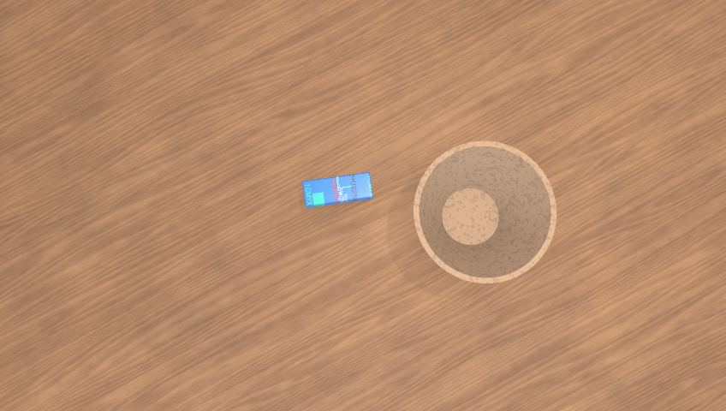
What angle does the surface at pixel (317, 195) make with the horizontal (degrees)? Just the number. 0
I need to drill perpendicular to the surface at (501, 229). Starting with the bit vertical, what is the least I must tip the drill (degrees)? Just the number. 64
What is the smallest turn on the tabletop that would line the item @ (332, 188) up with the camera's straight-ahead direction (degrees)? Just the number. 82
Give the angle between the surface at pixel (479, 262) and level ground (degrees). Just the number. 65
